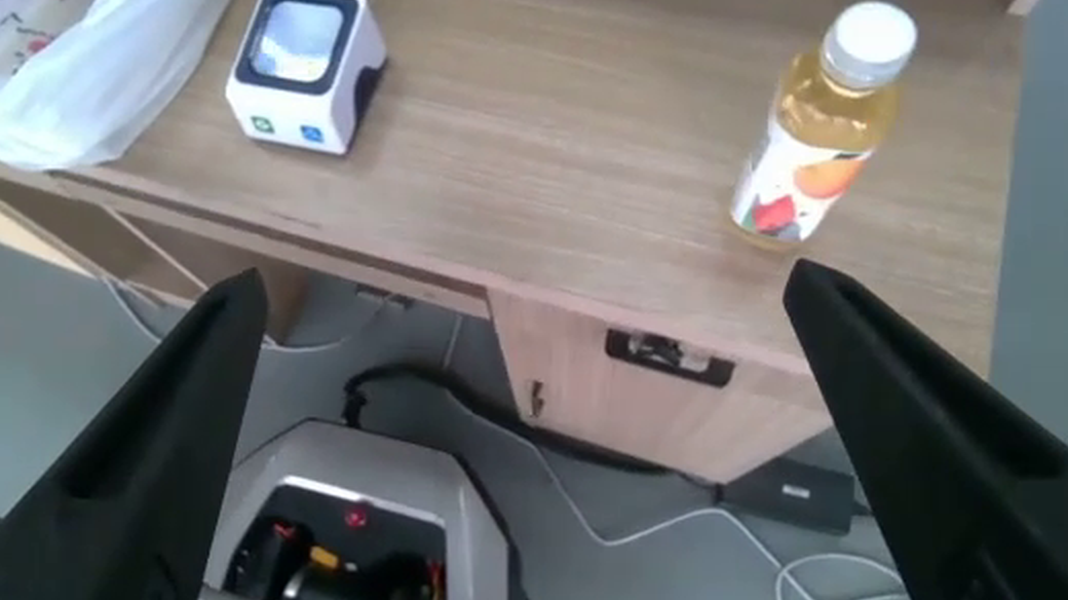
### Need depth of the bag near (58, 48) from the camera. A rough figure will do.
approx. 0.51 meters

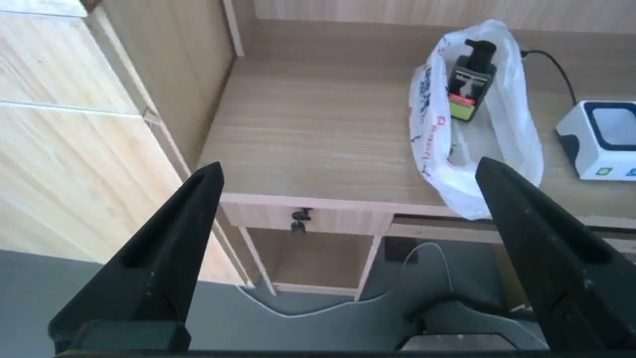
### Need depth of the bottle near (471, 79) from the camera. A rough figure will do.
approx. 0.51 meters

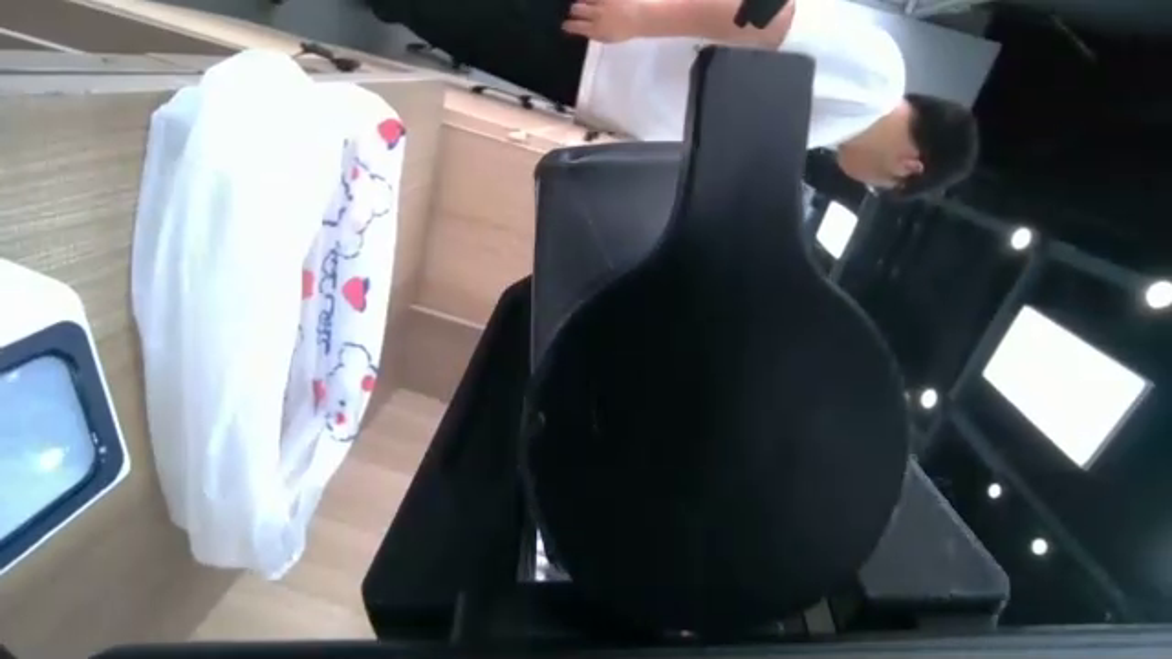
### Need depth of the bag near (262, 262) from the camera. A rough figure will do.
approx. 0.35 meters

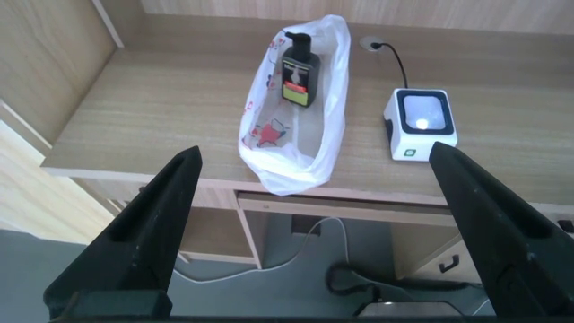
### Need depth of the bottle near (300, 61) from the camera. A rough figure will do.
approx. 0.50 meters

